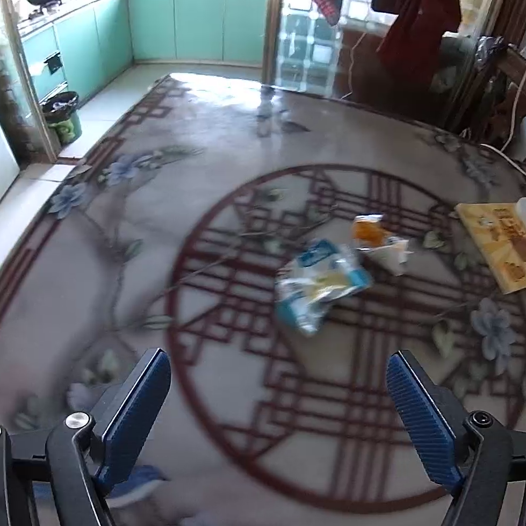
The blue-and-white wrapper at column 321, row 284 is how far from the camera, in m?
About 0.326 meters
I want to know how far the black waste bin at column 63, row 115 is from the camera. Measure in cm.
About 149.5 centimeters
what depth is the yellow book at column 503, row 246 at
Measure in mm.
About 394 millimeters
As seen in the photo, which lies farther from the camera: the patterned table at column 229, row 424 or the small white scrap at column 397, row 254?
The small white scrap
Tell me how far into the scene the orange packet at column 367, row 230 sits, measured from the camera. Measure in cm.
About 35.5 centimeters
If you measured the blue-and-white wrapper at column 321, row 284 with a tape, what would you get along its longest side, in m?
About 0.102 meters
